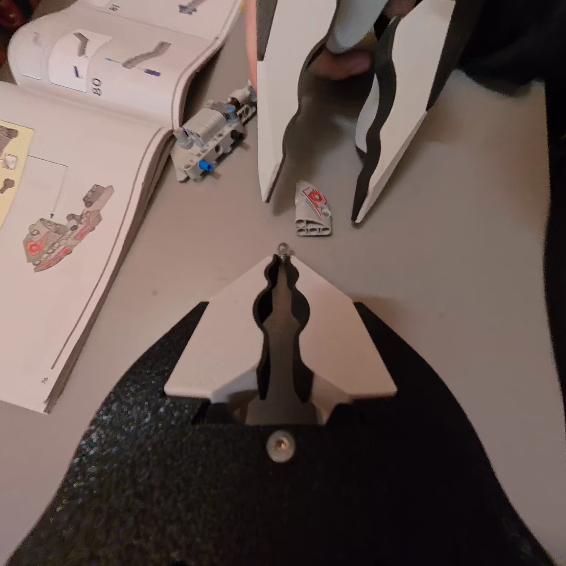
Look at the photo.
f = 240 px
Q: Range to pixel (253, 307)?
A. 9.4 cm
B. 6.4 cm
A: A
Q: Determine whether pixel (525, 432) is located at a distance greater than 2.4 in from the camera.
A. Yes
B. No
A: A
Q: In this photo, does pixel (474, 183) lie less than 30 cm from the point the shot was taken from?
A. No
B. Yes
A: B
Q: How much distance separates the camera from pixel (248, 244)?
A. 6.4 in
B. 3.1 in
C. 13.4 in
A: A
